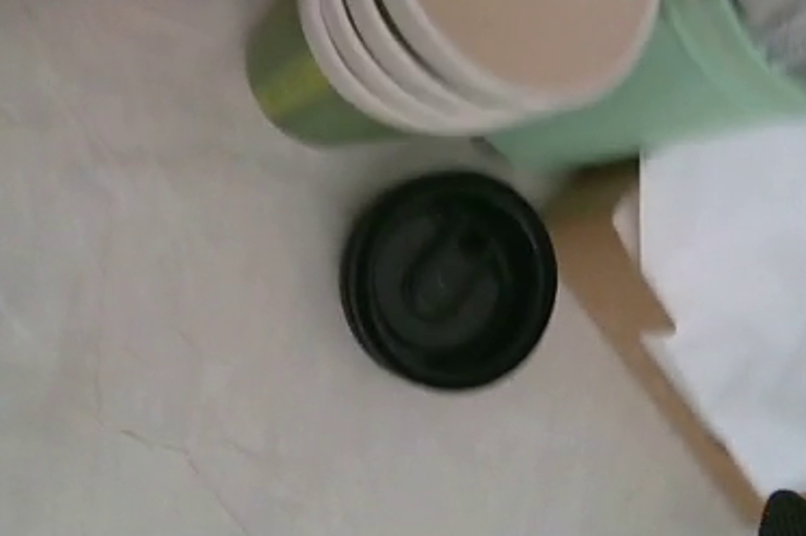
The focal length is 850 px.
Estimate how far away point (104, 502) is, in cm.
31.3
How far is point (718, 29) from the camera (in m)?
0.251
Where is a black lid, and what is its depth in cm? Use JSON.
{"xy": [448, 269], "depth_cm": 35.8}
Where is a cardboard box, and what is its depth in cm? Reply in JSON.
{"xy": [601, 273], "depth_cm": 37.7}
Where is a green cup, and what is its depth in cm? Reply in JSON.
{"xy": [703, 78], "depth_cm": 27.1}
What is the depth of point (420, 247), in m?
0.355
